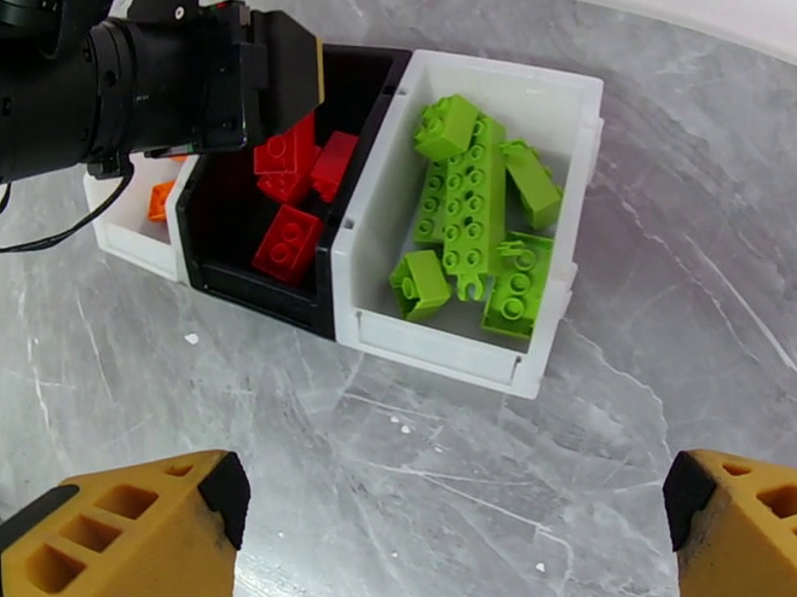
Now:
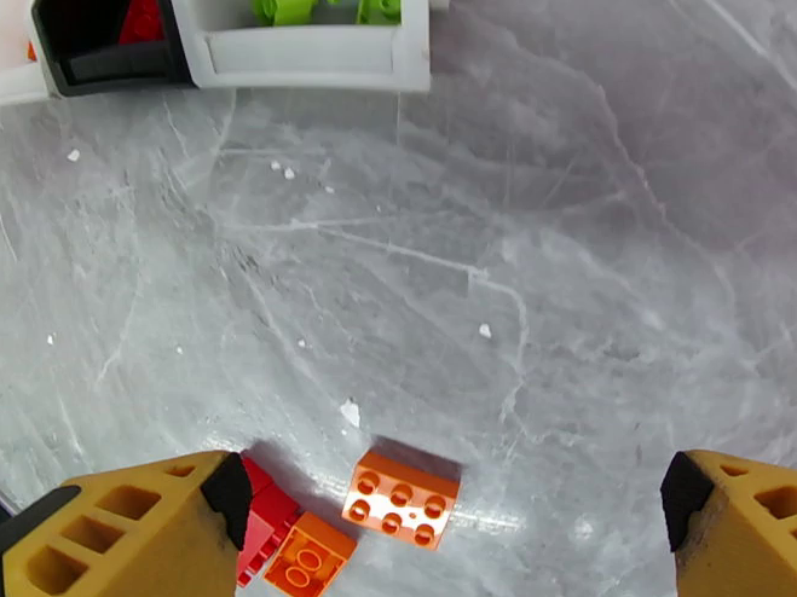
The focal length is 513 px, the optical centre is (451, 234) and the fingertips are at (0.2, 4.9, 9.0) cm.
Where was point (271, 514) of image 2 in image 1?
out of view
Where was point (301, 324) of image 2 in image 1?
[397, 541]
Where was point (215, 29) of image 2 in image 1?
[365, 307]
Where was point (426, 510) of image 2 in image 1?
out of view
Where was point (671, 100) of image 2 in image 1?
[710, 410]
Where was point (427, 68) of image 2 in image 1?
[538, 387]
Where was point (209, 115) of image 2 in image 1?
[338, 359]
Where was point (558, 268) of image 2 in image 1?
[602, 530]
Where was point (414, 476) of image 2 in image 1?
out of view
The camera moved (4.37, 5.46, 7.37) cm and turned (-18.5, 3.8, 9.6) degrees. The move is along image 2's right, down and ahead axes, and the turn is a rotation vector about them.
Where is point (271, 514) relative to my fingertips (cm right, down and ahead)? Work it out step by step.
In image 1: out of view, so can't triangulate
Depth by eye ~ 20.5 cm
Right of the camera ~ -8.7 cm
Down from the camera ~ 13.5 cm
Offset = (right, down, depth) - fingertips = (-8.7, 13.5, 20.5) - (0.2, 4.9, 9.0) = (-8.9, 8.6, 11.5) cm
Between the fingers? no
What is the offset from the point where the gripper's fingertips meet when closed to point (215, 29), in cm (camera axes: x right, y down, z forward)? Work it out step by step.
In image 1: (365, 307)
Lens distortion: too large to triangulate
Depth by eye ~ 21.3 cm
Right of the camera ~ -11.5 cm
Down from the camera ~ -10.0 cm
Offset = (right, down, depth) - fingertips = (-11.5, -10.0, 21.3) - (0.2, 4.9, 9.0) = (-11.7, -14.9, 12.3) cm
Between the fingers? no
